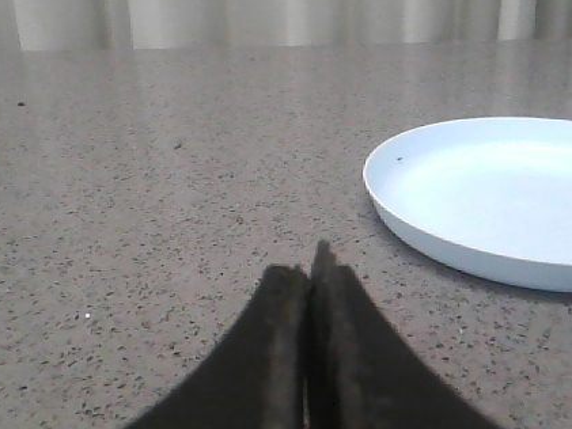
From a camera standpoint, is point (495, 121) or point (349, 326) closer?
point (349, 326)

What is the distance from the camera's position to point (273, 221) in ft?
1.157

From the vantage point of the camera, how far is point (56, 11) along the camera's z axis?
2.411ft

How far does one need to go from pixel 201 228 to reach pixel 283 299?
247mm

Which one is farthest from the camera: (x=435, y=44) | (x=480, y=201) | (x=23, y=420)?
(x=435, y=44)

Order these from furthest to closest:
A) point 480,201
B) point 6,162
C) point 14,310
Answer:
point 6,162
point 480,201
point 14,310

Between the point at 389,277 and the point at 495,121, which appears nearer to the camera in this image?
the point at 389,277

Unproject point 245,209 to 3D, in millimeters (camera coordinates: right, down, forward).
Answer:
(-22, -3, 367)

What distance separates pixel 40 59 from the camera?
0.720 meters

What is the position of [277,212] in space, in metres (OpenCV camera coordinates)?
(-0.004, -0.001, 0.362)

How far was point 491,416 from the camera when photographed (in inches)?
8.74

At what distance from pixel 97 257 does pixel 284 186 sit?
0.117 meters

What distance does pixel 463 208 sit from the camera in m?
0.359

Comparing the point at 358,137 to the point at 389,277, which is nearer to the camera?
the point at 389,277

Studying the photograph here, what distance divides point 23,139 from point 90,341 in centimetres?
26.6

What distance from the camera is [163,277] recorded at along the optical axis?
308mm

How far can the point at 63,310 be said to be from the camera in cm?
28.8

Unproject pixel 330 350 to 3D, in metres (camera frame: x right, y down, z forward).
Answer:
(0.006, 0.019, 0.095)

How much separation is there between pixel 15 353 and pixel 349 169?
221mm

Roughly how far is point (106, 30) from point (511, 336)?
63.3cm

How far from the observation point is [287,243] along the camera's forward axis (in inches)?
13.06

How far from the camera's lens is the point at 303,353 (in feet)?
0.333

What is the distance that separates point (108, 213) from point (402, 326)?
181 millimetres
